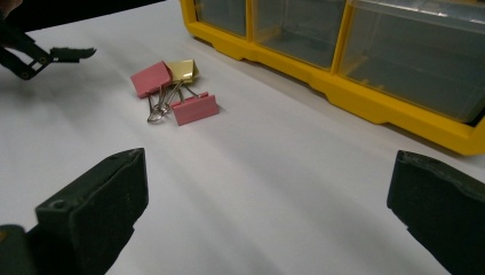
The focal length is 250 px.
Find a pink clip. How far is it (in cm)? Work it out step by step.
Pixel: (197, 107)
Opposite edges: (175, 114), (215, 101)
Size in pixels = sqrt((215 - 175)**2 + (114 - 101)**2) = 42 px
True size ~ 4.1 cm
Distance from the camera = focal length * true size / size in pixels = 250 * 4.1 / 42 = 24.4 cm
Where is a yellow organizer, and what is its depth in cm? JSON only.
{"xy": [388, 54], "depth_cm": 20.4}
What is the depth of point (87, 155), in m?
0.220
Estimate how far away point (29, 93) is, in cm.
30.4
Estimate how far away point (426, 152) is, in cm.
20.2
